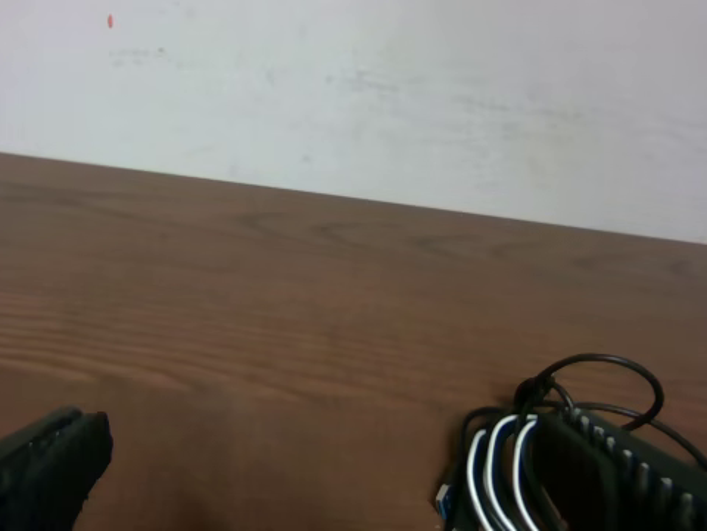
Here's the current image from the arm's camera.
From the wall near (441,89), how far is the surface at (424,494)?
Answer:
Around 17.3 in.
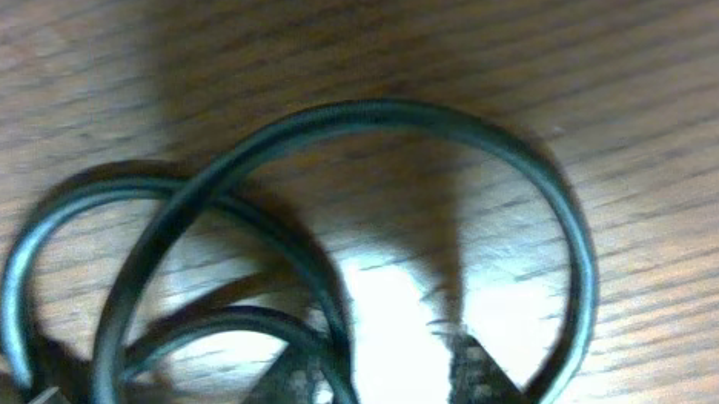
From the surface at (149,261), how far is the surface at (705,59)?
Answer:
Around 3.9 in.
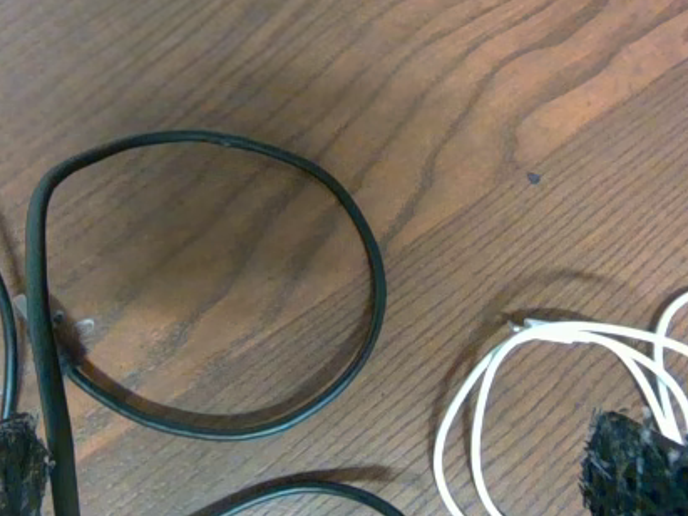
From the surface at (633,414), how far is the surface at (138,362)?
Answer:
Around 7.7 in.
